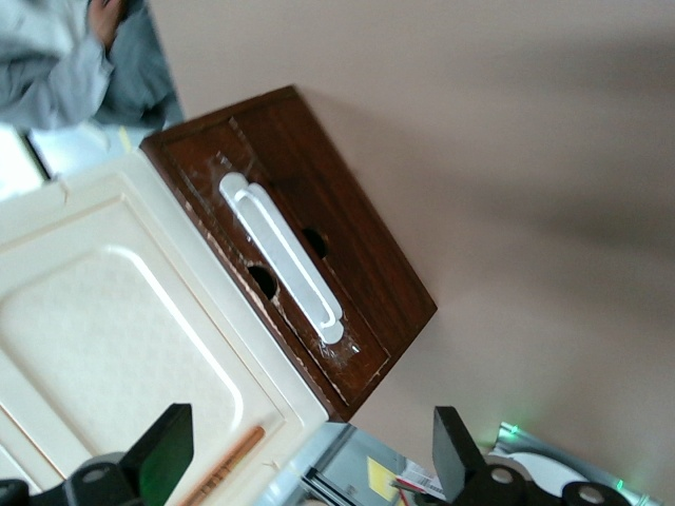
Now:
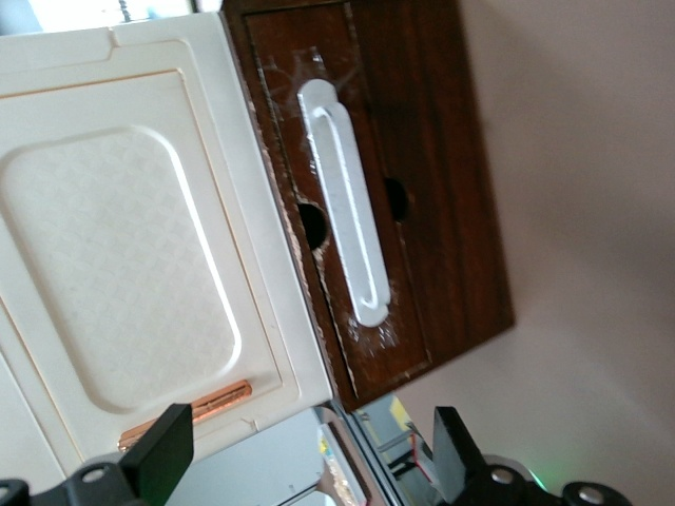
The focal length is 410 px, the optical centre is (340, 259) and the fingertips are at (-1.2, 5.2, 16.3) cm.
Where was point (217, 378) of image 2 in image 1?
[231, 434]
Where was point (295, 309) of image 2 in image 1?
[272, 351]
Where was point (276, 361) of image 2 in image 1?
[273, 401]
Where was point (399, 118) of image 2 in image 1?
[295, 184]
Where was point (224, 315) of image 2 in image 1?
[218, 378]
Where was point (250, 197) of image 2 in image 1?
[207, 275]
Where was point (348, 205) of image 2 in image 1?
[286, 254]
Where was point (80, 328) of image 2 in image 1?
[99, 432]
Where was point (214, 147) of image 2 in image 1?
[167, 245]
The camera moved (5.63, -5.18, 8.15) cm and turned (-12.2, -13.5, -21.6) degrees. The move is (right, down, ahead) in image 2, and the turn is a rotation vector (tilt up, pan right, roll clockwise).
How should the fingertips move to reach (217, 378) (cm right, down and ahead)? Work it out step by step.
Match in image 1: (231, 434)
Lens distortion: small
Without the rotation = (231, 434) rotated by (12.2, 13.5, 21.6) degrees = (296, 305)
Parallax in x = 296 - 217 = 79 px
Pixels from centre = 296 - 340 = -44 px
Depth = (focal length * move right - pixels from centre * move ahead) / parallax = (410 * 5.63 - (-44) * 8.15) / 79 = (2308.3 - (-358.6)) / 79 = 2666.9 / 79 = 33.8 cm
Right of the camera = (x - centre x) * depth / focal length = (217 - 340) * 33.8 / 410 = -10.1 cm
Down from the camera = (y - centre y) * depth / focal length = (378 - 259) * 33.8 / 410 = 9.8 cm
From the fingertips = (right, down, depth) - fingertips = (-10.1, 9.8, 33.8) - (-1.2, 5.2, 16.3) = (-8.9, 4.6, 17.5) cm
Would the fingertips close on that exact spot? no
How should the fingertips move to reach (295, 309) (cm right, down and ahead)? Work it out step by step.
Match in image 1: (272, 351)
Lens distortion: small
Without the rotation = (272, 351) rotated by (12.2, 13.5, 21.6) degrees = (356, 251)
Parallax in x = 356 - 295 = 61 px
Pixels from centre = 356 - 340 = 16 px
Depth = (focal length * move right - pixels from centre * move ahead) / parallax = (410 * 5.63 - 16 * 8.15) / 61 = (2308.3 - 130.4) / 61 = 2177.9 / 61 = 35.7 cm
Right of the camera = (x - centre x) * depth / focal length = (295 - 340) * 35.7 / 410 = -3.9 cm
Down from the camera = (y - centre y) * depth / focal length = (309 - 259) * 35.7 / 410 = 4.4 cm
From the fingertips = (right, down, depth) - fingertips = (-3.9, 4.4, 35.7) - (-1.2, 5.2, 16.3) = (-2.7, -0.8, 19.4) cm
Would the fingertips close on that exact spot? no
